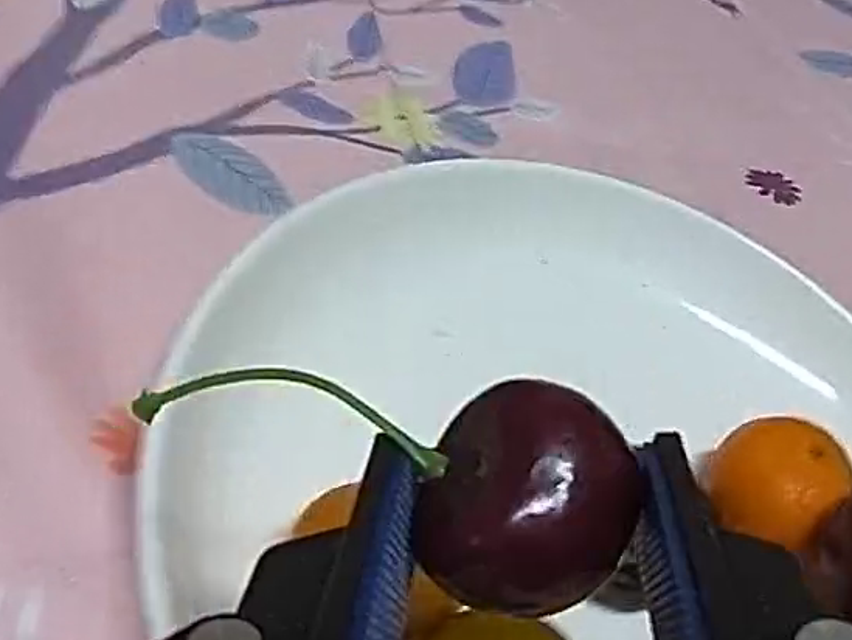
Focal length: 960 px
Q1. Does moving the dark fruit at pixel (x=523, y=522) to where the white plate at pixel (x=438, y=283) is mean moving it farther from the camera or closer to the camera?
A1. farther

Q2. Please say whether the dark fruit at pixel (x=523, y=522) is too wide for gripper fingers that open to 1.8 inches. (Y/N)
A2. N

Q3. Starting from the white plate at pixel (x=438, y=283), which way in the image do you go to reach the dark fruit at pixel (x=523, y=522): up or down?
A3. down

